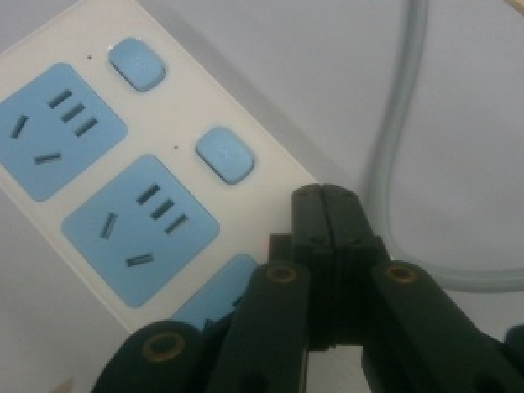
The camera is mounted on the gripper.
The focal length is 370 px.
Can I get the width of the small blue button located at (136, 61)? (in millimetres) 12
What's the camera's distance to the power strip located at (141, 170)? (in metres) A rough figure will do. 0.11
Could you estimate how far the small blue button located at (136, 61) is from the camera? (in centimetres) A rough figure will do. 12
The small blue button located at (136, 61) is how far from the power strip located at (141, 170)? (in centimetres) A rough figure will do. 4
